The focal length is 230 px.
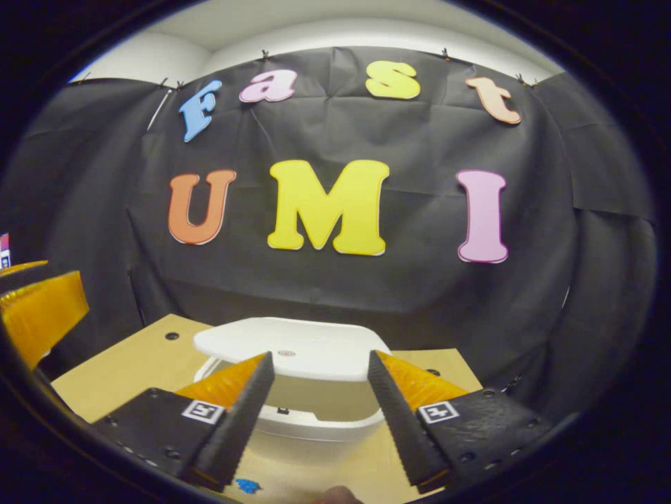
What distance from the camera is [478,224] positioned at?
531 mm

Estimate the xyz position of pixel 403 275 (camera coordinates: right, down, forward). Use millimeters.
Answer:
(192, 73, 606)

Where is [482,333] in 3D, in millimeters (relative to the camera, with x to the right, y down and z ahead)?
(509, 305, 591)

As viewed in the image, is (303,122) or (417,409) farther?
(303,122)

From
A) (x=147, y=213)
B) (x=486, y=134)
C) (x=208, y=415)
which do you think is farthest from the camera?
(x=147, y=213)

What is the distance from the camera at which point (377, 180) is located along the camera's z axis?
23.62 inches

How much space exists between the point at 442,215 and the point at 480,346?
1.738ft

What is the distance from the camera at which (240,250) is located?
66.7cm

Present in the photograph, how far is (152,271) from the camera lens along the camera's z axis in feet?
2.377

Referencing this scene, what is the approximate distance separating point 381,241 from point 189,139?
34.97 inches

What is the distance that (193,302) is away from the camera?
710 mm

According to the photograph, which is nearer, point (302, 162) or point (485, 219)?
point (485, 219)

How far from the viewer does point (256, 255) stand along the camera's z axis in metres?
0.662

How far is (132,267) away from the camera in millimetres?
702

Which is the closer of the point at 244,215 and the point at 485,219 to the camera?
the point at 485,219

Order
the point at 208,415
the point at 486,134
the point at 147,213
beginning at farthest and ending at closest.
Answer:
1. the point at 147,213
2. the point at 486,134
3. the point at 208,415

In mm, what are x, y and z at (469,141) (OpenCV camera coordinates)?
(423, -394, 520)

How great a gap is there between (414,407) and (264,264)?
64.1 centimetres

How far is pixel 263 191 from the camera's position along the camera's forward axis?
650 mm

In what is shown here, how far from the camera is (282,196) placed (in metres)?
0.641

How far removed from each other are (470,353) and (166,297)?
1.229 metres

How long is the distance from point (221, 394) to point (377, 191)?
24.23 inches

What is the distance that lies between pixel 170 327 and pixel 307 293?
1.840ft
